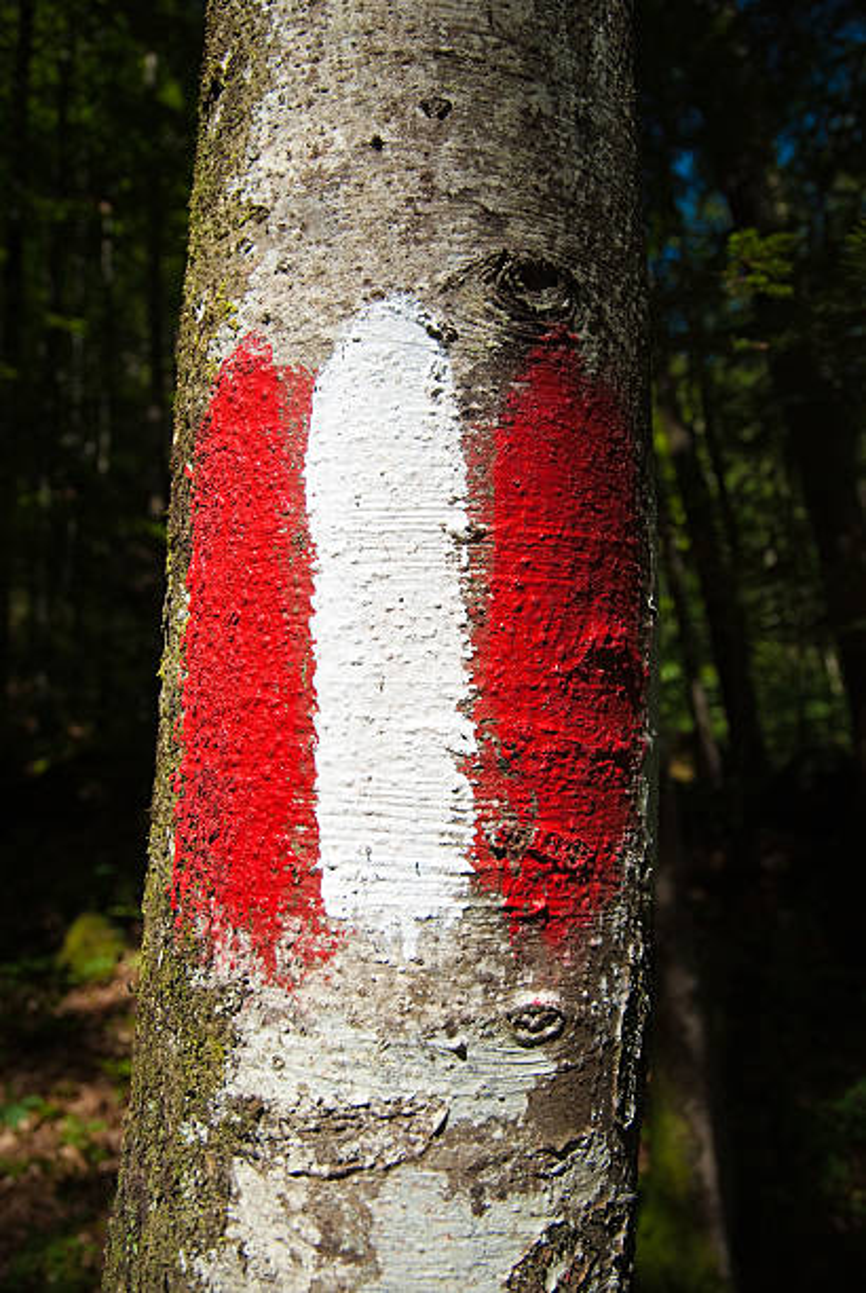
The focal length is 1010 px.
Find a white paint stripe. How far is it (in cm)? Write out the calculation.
Pixel: (389, 626)
Edge pixels: (383, 303), (408, 949)
Apparent size = sqrt((408 - 383)**2 + (949 - 303)**2) = 646 px
True size ~ 19.4 cm
Distance from the camera = focal length * true size / apparent size = 1010 * 19.4 / 646 = 30.3 cm
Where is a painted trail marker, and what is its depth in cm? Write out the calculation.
Pixel: (396, 651)
Edge pixels: (377, 937), (427, 315)
Apparent size = sqrt((427 - 377)**2 + (937 - 315)**2) = 624 px
True size ~ 19.1 cm
Distance from the camera = focal length * true size / apparent size = 1010 * 19.1 / 624 = 30.9 cm
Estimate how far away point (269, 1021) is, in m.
0.299
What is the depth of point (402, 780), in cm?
29.8
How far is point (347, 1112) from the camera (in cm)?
28.6
